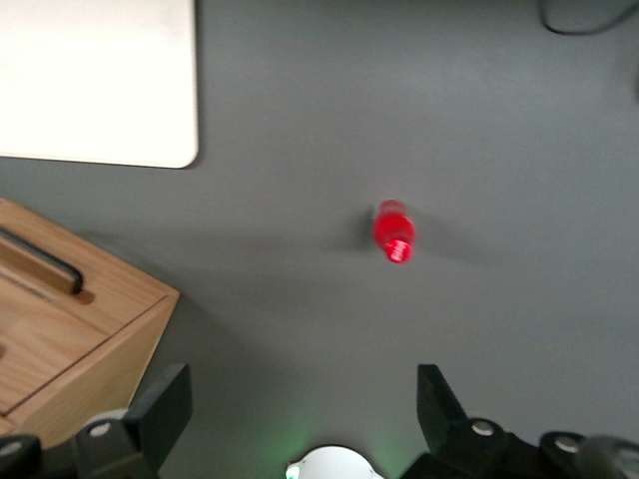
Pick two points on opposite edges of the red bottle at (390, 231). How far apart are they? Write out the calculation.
Actual size: about 5.3 cm
Endpoints: (373, 231), (415, 231)
Apparent size = 415 - 373 = 42 px
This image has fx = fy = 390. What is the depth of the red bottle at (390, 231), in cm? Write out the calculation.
Depth = focal length * actual size / apparent size = 390 * 5.3 / 42 = 49.2 cm
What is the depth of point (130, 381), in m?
0.648
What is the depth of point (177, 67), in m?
0.562
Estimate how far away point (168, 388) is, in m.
0.123
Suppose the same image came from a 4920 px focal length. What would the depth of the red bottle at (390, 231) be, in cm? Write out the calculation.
Depth = focal length * actual size / apparent size = 4920 * 5.3 / 42 = 620.9 cm
